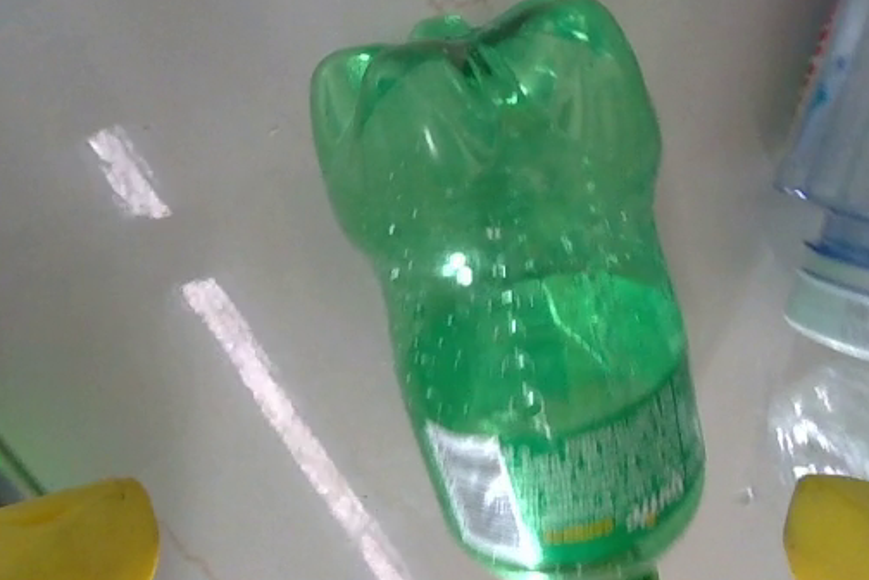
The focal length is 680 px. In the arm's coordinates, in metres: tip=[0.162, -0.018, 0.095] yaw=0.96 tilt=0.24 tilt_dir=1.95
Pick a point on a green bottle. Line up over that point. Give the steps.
Green bottle: pixel (518, 328)
Spot straight below the gripper: (446, 413)
Gap right in the image ≈ 0.013 m
Gap up in the image ≈ 0.016 m
Image right, in the arm's axes = (cos(yaw), sin(yaw)) = (cos(0.96), sin(0.96)) = (0.574, 0.819)
Image up, in the arm's axes = (-sin(yaw), cos(yaw)) = (-0.819, 0.574)
Move = gap right × image right + gap up × image up = 0.013 × (0.574, 0.819) + 0.016 × (-0.819, 0.574) = (-0.006, 0.020) m
Target = tip + move = (0.162, -0.018) + (-0.006, 0.020) = (0.156, 0.002) m
Length of the move = √((-0.006)² + 0.020²) = 0.021 m
Already lined up (within 0.02 m)? 0.021 ≥ 0.02, so no
